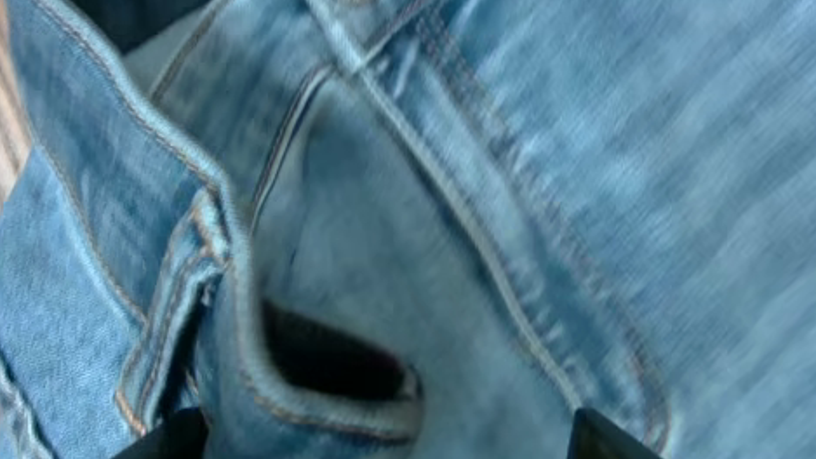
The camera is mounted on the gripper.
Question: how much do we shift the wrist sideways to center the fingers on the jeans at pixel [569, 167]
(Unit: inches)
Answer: right 2.1

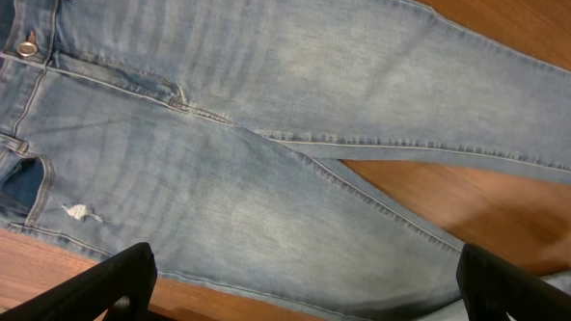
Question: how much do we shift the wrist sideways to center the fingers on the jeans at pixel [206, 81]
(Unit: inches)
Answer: left 4.8

